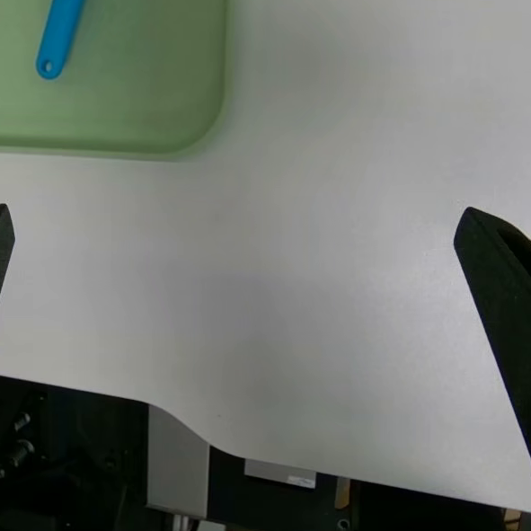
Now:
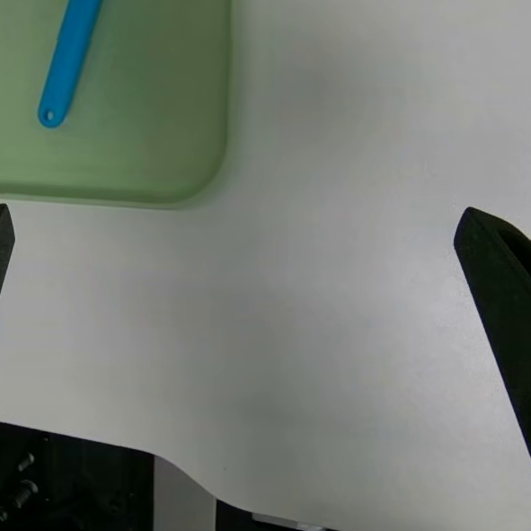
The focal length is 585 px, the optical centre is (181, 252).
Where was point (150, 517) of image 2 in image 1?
[144, 474]
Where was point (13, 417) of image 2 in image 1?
[14, 373]
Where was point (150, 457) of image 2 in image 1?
[145, 406]
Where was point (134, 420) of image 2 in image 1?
[130, 370]
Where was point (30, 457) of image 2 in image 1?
[25, 417]
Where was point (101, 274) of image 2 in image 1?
[97, 226]
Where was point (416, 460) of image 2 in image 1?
[404, 405]
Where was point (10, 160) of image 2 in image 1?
[7, 113]
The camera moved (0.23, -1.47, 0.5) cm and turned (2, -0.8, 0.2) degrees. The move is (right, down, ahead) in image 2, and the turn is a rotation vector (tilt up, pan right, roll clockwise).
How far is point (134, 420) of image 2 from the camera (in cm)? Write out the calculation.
Match in image 1: (130, 370)
Lens distortion: small
Without the rotation = (130, 370) rotated by (-2, 0.8, -0.2) degrees = (138, 391)
Shift in y = 391 - 420 = -29 px
Pixels from centre = 391 - 252 = 139 px
Depth = (focal length * move down - pixels from centre * move ahead) / shift = (585 * (-1.47) - 139 * 0.5) / (-29) = (-859.95 - 69.5) / (-29) = -929.45 / (-29) = 32.1 cm
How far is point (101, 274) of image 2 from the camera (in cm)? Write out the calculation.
Match in image 1: (97, 226)
Lens distortion: small
Without the rotation = (97, 226) rotated by (-2, 0.8, -0.2) degrees = (105, 247)
Shift in y = 247 - 274 = -27 px
Pixels from centre = 247 - 252 = -5 px
Depth = (focal length * move down - pixels from centre * move ahead) / shift = (585 * (-1.47) - (-5) * 0.5) / (-27) = (-859.95 - (-2.5)) / (-27) = -857.45 / (-27) = 31.8 cm
